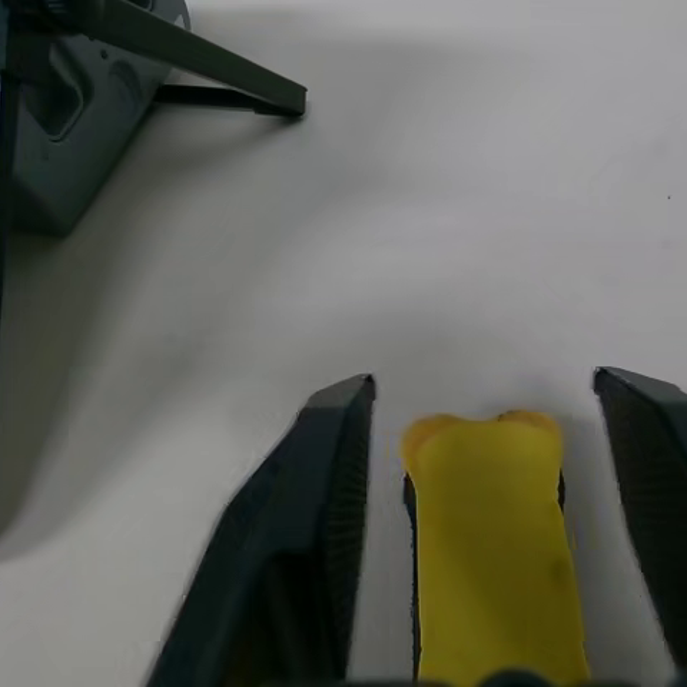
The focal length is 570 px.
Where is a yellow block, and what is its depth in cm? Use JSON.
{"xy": [500, 608], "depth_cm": 9.6}
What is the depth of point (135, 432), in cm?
14.5
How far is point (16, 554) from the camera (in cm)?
13.0
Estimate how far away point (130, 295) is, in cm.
17.0
